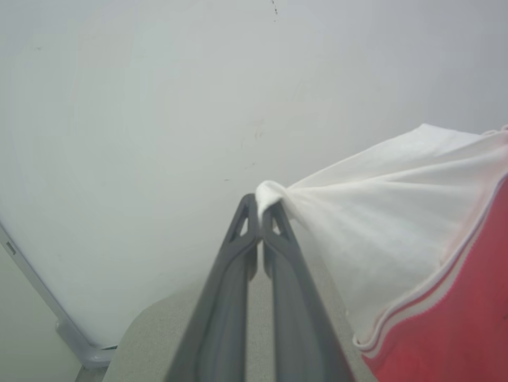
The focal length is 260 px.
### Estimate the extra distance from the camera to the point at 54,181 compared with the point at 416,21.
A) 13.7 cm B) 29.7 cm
A

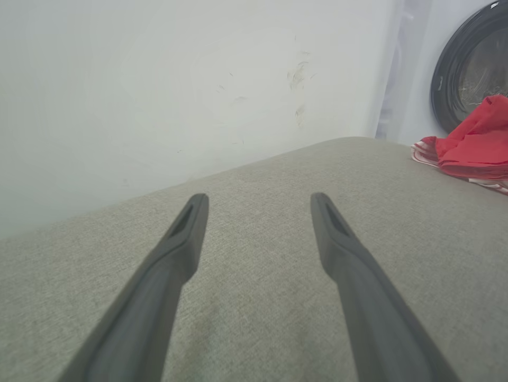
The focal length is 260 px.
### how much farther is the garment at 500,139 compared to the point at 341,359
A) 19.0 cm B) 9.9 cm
A

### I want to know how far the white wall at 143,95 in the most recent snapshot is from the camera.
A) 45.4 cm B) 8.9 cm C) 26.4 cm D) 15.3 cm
A

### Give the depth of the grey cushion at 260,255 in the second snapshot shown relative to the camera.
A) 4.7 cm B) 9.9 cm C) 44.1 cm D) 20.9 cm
D

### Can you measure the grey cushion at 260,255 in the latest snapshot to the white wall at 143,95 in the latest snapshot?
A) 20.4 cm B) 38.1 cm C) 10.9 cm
B

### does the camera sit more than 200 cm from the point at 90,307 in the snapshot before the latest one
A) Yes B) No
B

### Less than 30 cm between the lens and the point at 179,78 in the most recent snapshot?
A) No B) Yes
A

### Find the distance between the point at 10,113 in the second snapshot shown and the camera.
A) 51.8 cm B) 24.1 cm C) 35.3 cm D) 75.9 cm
C

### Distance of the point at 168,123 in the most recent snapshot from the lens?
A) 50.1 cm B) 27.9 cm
A

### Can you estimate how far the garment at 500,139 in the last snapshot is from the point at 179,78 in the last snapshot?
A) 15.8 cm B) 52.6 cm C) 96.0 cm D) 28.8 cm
B

